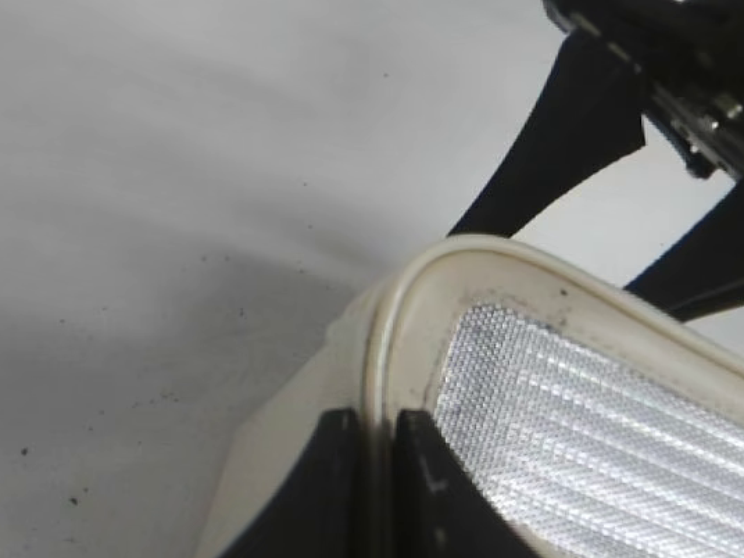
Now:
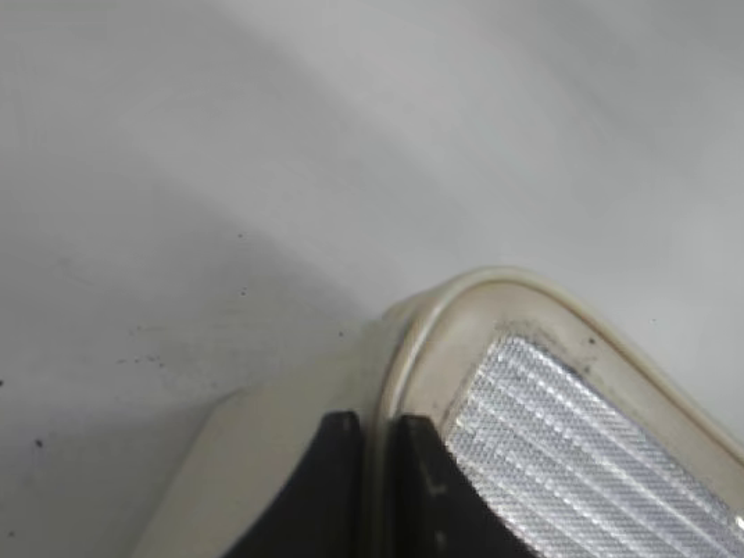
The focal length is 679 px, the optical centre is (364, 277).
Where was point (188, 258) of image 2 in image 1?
[166, 288]
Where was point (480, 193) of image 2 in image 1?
[443, 151]
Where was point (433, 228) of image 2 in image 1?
[403, 197]
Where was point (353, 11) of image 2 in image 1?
[270, 7]
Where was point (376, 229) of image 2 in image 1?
[346, 213]
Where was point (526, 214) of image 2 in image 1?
[495, 159]
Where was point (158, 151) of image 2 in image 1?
[112, 193]
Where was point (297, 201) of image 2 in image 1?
[260, 206]
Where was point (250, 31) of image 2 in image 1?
[173, 53]
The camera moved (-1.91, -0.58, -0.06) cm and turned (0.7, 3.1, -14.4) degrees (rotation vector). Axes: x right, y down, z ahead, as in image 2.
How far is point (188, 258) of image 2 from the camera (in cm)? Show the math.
Same point in image 1: (166, 288)
Lens distortion: small
Without the rotation = (166, 288) rotated by (-0.7, -3.1, 14.4) degrees = (128, 241)
Shift in x = 128 - 188 = -60 px
Pixels from centre = 128 - 364 = -236 px
Depth = (focal length * move right - pixels from centre * move ahead) / shift = (679 * (-1.91) - (-236) * (-0.06)) / (-60) = (-1296.89 - 14.16) / (-60) = -1311.05 / (-60) = 21.9 cm
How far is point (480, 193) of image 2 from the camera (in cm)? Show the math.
Same point in image 1: (443, 151)
Lens distortion: small
Without the rotation = (443, 151) rotated by (-0.7, -3.1, 14.4) degrees = (434, 179)
Shift in x = 434 - 480 = -46 px
Pixels from centre = 434 - 364 = 70 px
Depth = (focal length * move right - pixels from centre * move ahead) / shift = (679 * (-1.91) - 70 * (-0.06)) / (-46) = (-1296.89 - (-4.2)) / (-46) = -1292.69 / (-46) = 28.1 cm
